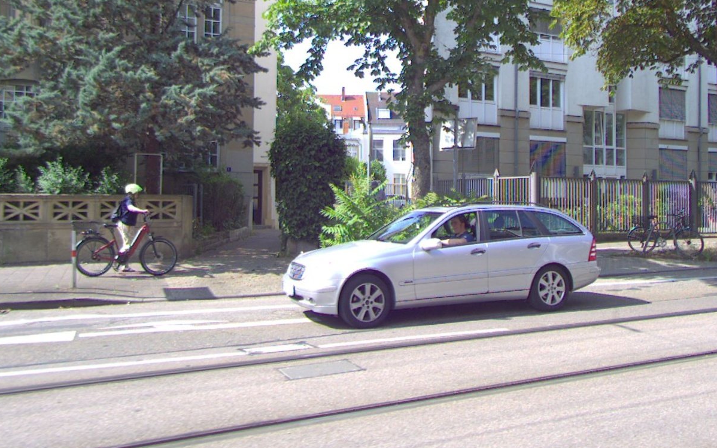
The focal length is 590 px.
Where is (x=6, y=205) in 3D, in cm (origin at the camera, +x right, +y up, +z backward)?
(-857, 45, -1424)

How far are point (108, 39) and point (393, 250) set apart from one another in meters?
8.74

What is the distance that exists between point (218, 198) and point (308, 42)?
682 cm

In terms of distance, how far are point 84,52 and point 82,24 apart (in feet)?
4.80

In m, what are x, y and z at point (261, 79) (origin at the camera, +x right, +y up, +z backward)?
(-4.44, 6.32, -26.41)

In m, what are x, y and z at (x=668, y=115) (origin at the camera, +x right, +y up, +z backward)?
(15.83, 5.33, -30.00)

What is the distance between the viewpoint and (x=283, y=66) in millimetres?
43039

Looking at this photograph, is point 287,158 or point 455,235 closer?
point 455,235

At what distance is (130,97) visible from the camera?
1180 cm

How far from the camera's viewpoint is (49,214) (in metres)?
12.5

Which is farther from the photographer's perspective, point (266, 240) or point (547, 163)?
point (547, 163)

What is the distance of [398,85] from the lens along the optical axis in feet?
41.5

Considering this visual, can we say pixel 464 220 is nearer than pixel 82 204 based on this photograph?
Yes

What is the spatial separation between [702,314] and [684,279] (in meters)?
3.99

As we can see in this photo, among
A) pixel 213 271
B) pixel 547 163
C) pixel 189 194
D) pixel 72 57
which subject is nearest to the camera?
pixel 213 271

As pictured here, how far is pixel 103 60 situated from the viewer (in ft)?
36.4

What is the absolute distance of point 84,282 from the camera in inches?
397

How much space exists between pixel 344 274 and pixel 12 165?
1142 cm

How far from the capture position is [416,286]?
23.8 ft

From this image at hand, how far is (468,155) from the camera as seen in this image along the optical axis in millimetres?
24444

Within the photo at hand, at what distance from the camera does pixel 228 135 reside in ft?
41.6

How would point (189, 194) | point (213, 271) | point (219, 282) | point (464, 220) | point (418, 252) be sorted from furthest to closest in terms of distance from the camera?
point (189, 194) → point (213, 271) → point (219, 282) → point (464, 220) → point (418, 252)

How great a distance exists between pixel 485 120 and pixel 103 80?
1726cm
